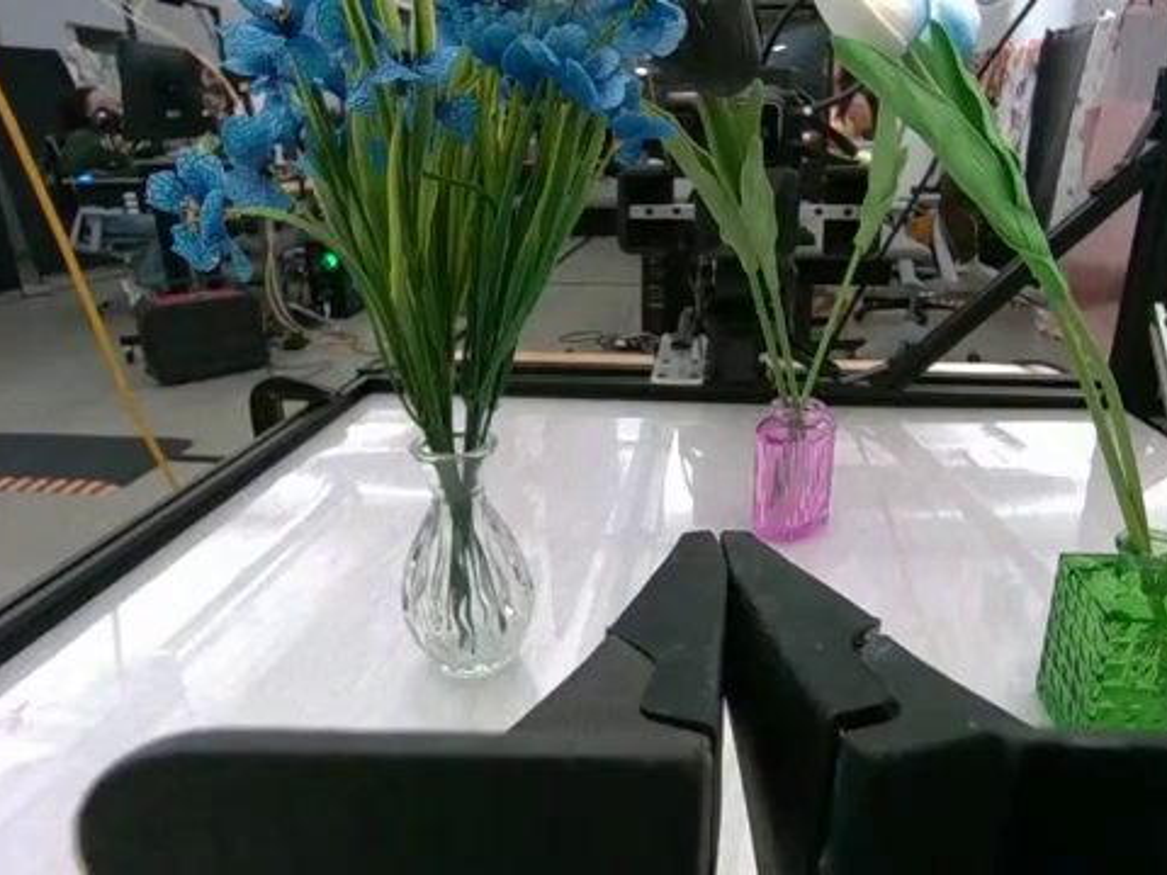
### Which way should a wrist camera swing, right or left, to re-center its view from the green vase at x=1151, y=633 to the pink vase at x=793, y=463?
Left

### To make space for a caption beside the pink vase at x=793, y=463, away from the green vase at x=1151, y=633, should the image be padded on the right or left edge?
Left

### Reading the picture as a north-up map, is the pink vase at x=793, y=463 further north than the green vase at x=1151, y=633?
Yes

